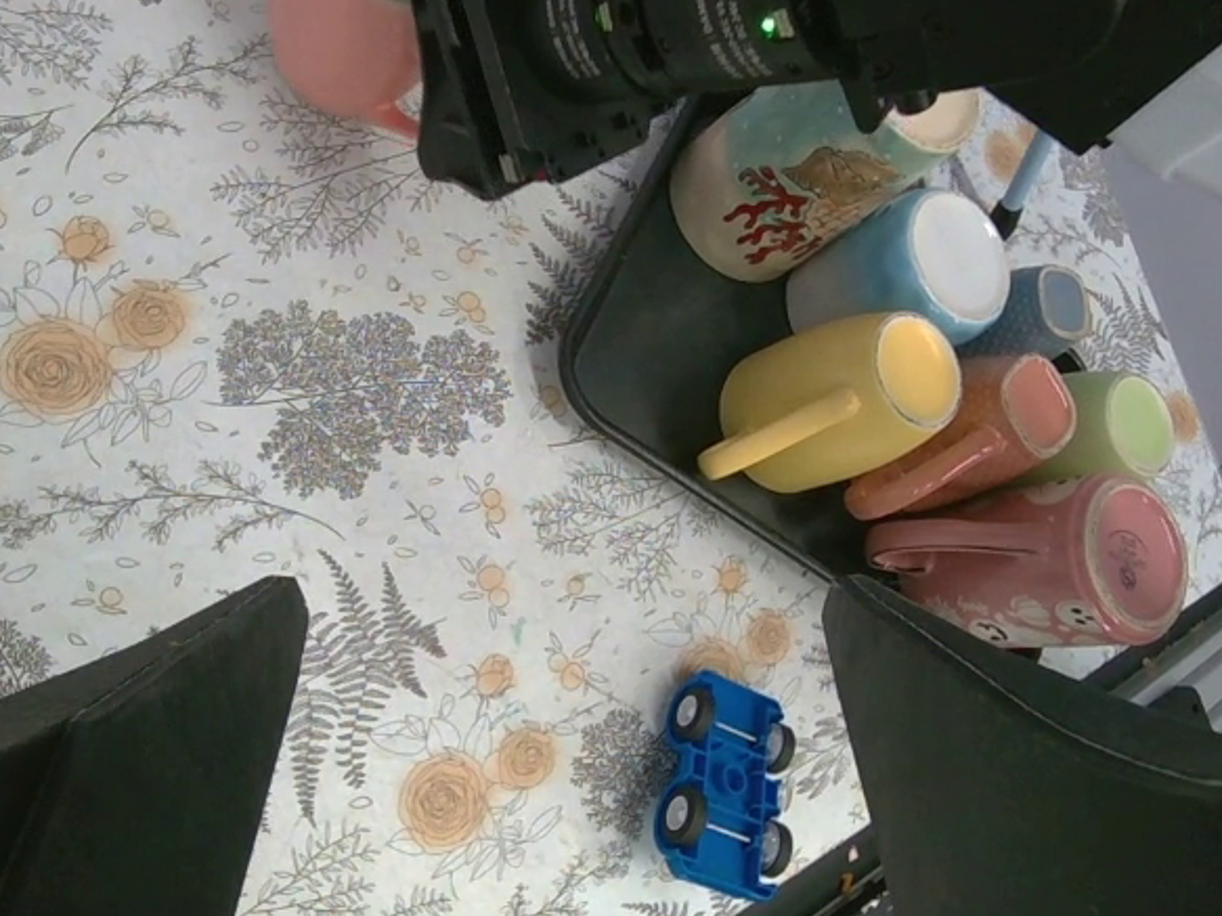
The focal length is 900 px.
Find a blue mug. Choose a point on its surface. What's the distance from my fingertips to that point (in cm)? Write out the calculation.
Where the fingertips would meet: pixel (569, 584), depth ≈ 14.9 cm
Blue mug: pixel (921, 263), depth ≈ 44.7 cm
Forward = object depth - fingertip depth = 44.7 - 14.9 = 29.8 cm
Right of the fingertips ≈ 17.0 cm
Down from the fingertips ≈ -12.2 cm
Total distance = √(forward² + right² + down²) = √(29.8² + 17.0² + (-12.2)²) = 36.4 cm
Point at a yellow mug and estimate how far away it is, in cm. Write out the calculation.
Position in the image: (841, 397)
Opposite edges: (725, 438), (954, 362)
Apparent size = √((954 - 725)² + (438 - 362)²) = 241 px
Physical size ≈ 11.7 cm
Distance = focal length · physical size / apparent size = 900 · 11.7 / 241 = 43.7 cm
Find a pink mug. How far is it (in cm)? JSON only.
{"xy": [1051, 564], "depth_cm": 43.1}
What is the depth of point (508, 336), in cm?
44.1
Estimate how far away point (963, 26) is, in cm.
18.2
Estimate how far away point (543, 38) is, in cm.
27.3
